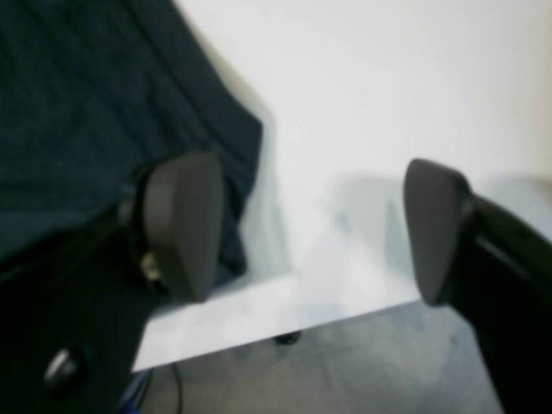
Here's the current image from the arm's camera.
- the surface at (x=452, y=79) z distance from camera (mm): 131
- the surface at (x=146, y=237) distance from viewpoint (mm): 77
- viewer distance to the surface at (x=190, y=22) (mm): 142
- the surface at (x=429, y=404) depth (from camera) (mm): 1124
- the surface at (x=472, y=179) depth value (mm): 142
